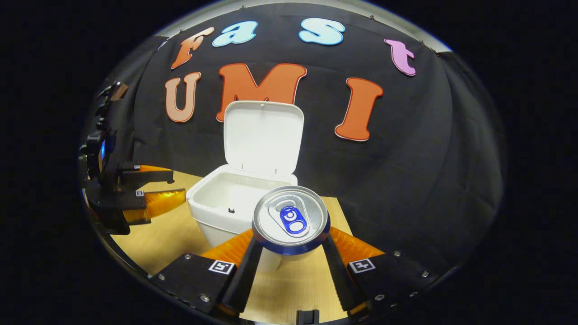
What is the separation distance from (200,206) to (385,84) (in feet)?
2.41

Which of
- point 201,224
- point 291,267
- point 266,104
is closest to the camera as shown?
point 201,224

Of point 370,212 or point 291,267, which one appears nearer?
point 291,267

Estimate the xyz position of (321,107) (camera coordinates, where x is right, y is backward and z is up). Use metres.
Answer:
(0.118, -0.500, 0.257)

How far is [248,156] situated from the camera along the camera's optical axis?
363mm

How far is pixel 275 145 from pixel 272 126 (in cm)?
5.2

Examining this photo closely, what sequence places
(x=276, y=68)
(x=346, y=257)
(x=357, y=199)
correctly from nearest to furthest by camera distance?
(x=346, y=257)
(x=276, y=68)
(x=357, y=199)

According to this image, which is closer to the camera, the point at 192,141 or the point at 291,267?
the point at 291,267

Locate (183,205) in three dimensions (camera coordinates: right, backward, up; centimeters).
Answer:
(-48.6, -50.4, -19.6)

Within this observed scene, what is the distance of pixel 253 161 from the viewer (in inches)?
14.45

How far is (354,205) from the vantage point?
2.477ft

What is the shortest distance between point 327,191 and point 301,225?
67.3 centimetres

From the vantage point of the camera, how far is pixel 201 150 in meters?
0.66

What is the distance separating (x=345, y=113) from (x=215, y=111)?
541 mm

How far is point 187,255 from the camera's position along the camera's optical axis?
0.06 metres

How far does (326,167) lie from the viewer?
2.147ft

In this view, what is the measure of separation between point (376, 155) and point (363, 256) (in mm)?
638

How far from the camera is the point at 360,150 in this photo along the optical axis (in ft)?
1.93

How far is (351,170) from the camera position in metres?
0.65

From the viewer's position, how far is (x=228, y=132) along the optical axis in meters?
0.34

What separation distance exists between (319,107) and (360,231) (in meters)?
0.81

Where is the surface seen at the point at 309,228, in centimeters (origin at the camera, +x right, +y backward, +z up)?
(1.5, -10.0, -5.2)

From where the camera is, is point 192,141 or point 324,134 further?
point 192,141
